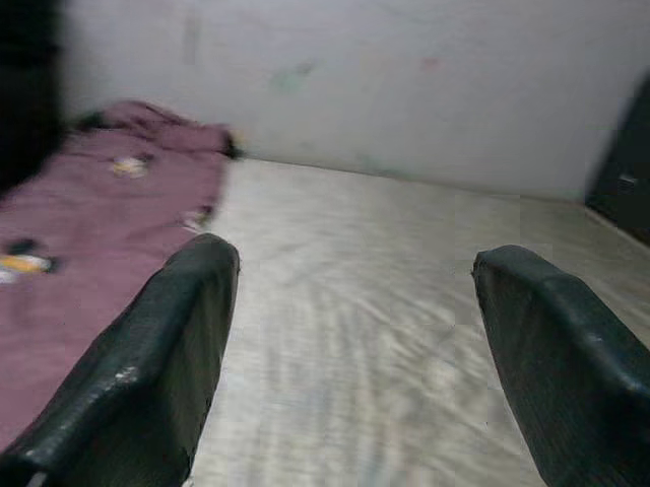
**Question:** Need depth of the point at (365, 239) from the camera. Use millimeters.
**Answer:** I'd say 1014 mm.

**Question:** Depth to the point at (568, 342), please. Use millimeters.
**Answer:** Maybe 66 mm.

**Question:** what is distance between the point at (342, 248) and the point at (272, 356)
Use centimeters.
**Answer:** About 38.3 cm.

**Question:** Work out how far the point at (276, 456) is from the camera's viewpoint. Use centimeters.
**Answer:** About 49.2 cm from the camera.

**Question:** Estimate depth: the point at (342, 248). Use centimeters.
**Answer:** About 95.9 cm.

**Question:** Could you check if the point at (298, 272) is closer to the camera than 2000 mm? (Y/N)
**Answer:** Y.

